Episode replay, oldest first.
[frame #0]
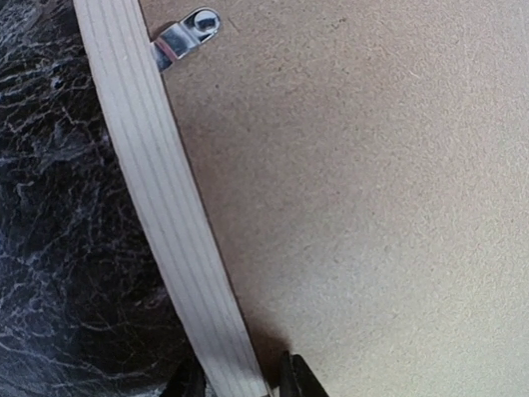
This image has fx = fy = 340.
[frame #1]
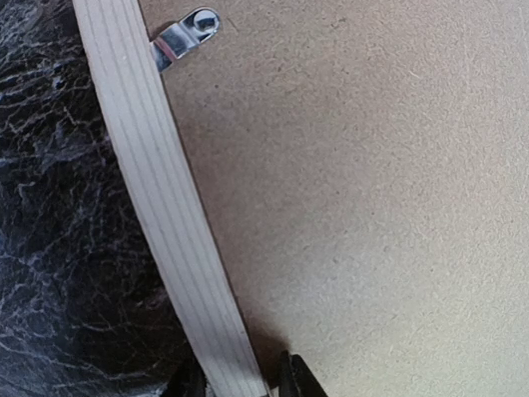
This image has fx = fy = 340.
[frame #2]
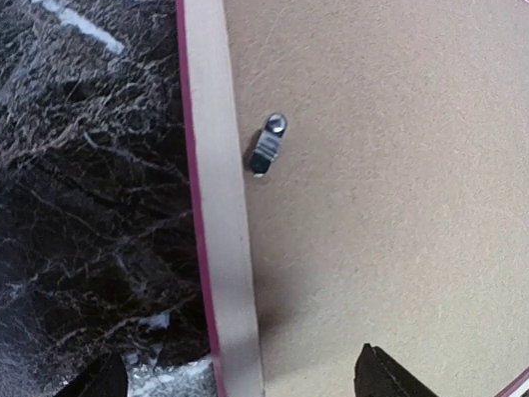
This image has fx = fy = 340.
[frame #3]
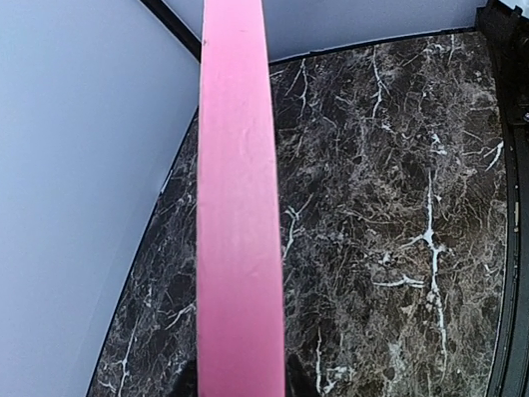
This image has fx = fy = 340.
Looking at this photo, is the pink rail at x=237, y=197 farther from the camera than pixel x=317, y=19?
no
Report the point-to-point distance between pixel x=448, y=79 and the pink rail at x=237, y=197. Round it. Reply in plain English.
Roughly 23 in.
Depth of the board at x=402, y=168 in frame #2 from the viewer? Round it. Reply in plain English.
6 in from the camera.
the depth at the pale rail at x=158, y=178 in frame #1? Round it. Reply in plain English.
It's about 3 in away.
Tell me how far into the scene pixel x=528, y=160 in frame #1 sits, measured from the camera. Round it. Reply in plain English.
Somewhere near 5 in.
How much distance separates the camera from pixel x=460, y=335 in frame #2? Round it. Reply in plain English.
Somewhere near 7 in.
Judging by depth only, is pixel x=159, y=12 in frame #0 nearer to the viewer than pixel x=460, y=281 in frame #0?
yes
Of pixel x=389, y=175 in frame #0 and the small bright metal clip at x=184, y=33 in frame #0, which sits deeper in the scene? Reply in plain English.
I think pixel x=389, y=175 in frame #0.
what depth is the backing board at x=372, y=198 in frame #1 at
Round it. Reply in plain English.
I'd estimate 4 in.
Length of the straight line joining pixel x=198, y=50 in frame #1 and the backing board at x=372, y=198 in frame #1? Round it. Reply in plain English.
Somewhere around 3 in.
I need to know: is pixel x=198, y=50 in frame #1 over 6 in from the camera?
no
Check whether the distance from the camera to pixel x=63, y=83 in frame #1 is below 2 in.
no
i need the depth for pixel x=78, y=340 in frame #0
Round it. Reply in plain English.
3 in from the camera.
